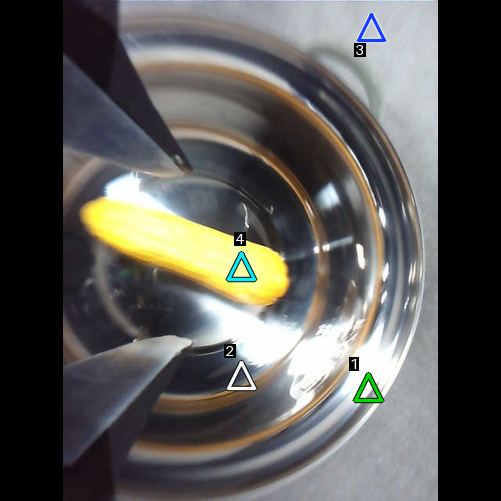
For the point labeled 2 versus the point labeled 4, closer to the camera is the point labeled 4.
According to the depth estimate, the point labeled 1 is 197 millimeters from the camera.
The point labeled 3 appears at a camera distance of 383 millimeters.
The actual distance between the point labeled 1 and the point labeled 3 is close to 376 millimeters.
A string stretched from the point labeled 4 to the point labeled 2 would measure 86 millimeters.
